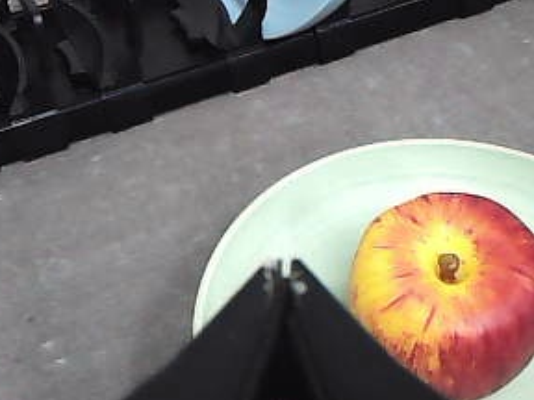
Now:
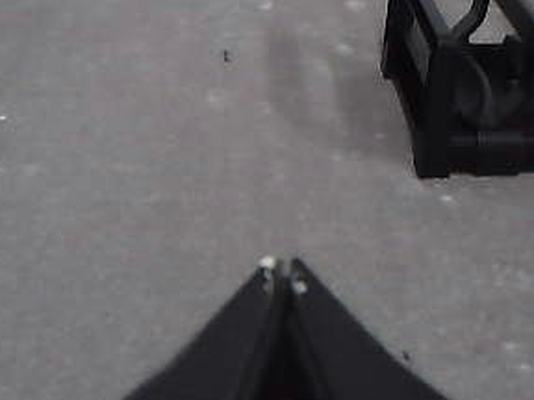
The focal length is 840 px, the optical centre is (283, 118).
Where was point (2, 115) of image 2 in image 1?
out of view
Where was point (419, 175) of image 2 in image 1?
out of view
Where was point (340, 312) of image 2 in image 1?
on the gripper
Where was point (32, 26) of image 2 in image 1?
out of view
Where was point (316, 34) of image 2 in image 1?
out of view
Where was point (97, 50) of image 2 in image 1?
out of view
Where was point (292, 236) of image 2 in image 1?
out of view
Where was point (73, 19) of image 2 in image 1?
out of view
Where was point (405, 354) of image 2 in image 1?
out of view
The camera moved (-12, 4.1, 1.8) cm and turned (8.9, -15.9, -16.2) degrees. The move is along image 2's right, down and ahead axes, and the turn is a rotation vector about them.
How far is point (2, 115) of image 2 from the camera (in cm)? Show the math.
Same point in image 1: out of view, so can't triangulate
Estimated depth: about 46.2 cm
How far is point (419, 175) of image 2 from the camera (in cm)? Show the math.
Same point in image 1: out of view, so can't triangulate
Estimated depth: about 42.6 cm
